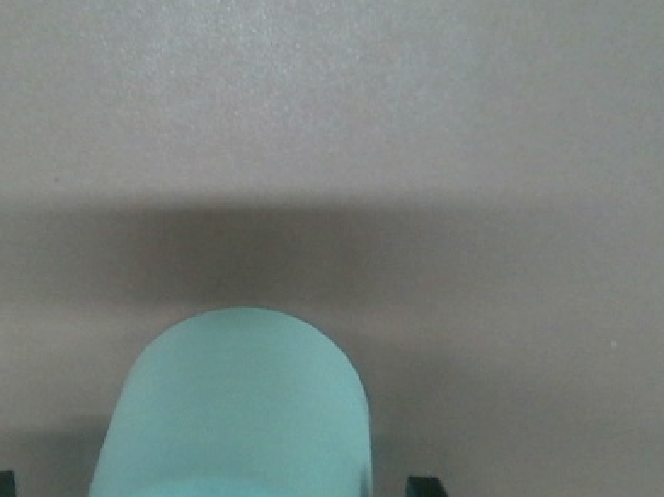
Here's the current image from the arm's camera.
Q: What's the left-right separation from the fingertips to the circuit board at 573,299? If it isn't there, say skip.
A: skip
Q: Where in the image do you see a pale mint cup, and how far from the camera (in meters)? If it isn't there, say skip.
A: 232,472, 0.116 m
